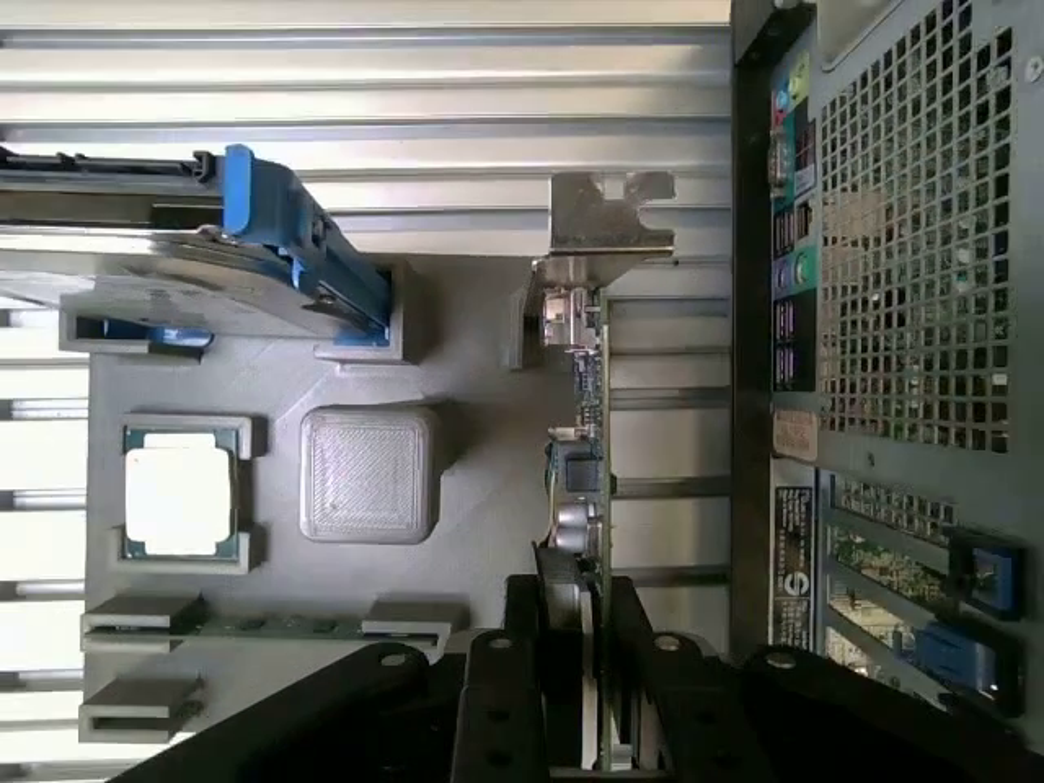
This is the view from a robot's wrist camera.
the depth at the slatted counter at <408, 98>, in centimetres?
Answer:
Looks like 28 centimetres.
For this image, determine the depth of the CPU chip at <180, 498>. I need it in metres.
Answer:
Estimated at 0.26 metres.
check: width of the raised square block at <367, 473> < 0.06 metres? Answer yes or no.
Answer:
yes
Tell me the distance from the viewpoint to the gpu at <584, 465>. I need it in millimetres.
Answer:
145 millimetres, roughly.
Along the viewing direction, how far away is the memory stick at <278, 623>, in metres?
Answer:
Approximately 0.26 metres.
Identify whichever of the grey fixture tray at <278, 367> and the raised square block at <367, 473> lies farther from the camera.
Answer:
I think the grey fixture tray.
